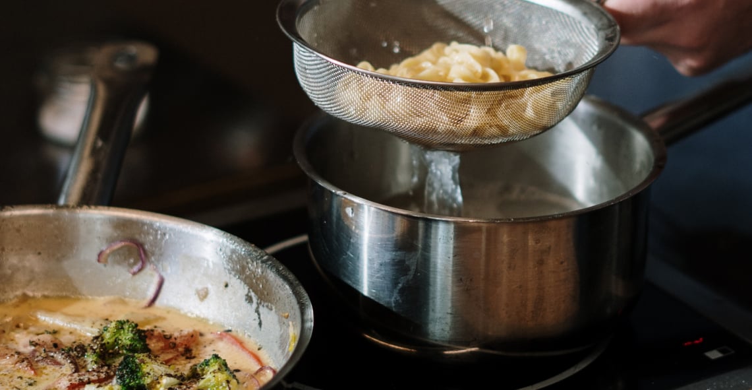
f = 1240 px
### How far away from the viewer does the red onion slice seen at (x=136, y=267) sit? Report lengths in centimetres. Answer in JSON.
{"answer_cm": 74.3}

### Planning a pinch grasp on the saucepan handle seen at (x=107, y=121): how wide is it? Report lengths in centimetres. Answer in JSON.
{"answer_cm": 2.9}

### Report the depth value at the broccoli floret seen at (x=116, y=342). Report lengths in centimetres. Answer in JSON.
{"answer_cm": 69.9}

